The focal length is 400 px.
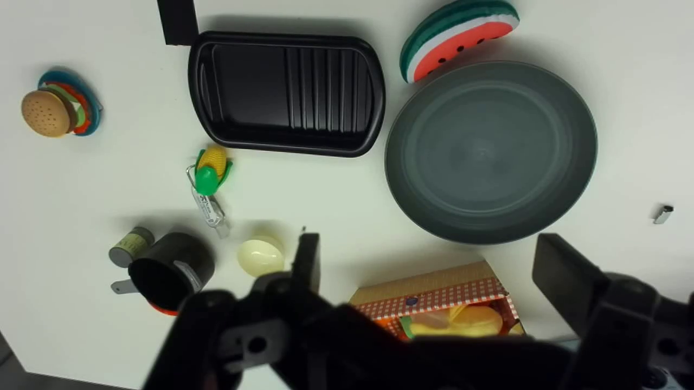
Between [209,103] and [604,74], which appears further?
[209,103]

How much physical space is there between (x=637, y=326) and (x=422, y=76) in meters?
0.41

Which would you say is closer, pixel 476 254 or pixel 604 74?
pixel 604 74

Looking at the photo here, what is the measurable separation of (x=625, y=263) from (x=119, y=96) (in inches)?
30.52

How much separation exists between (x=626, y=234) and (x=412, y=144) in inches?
12.90

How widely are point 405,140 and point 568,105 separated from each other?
192 mm

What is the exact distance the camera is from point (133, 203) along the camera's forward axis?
67.8 centimetres

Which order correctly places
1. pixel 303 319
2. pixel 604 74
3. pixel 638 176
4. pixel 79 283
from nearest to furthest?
1. pixel 303 319
2. pixel 604 74
3. pixel 638 176
4. pixel 79 283

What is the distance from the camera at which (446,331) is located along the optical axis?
595mm

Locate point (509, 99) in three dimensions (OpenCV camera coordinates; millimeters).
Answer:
(194, -117, 480)

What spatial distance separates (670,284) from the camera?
1.922 ft

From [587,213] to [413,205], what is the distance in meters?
0.24

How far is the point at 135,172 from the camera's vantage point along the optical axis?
643mm

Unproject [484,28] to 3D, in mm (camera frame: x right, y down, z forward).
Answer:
(142, -176, 414)

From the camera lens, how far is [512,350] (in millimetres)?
93

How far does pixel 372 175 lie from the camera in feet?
1.88

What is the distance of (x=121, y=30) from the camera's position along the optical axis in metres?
0.53

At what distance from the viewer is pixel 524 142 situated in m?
0.51

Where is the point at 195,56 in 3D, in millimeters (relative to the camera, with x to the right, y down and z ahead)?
(-192, -176, 499)

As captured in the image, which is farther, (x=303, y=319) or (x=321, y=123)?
(x=321, y=123)

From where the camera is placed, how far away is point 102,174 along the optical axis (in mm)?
657

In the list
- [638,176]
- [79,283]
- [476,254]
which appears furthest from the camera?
[79,283]

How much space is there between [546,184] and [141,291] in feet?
2.10
